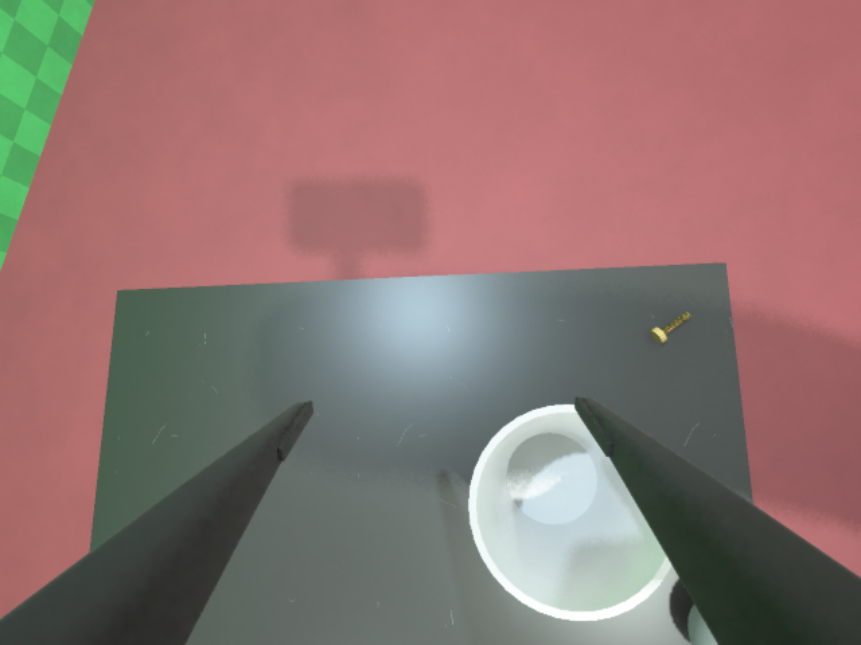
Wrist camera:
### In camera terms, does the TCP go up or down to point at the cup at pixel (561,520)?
Down

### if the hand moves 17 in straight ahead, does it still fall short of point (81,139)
No

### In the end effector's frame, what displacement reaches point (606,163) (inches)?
4.2 in to the right; 3.6 in up; 7.2 in forward

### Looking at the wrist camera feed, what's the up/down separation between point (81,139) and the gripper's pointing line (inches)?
4.5 in up

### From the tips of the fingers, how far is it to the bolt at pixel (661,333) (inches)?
7.1 in

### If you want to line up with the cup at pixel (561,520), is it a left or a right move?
Right

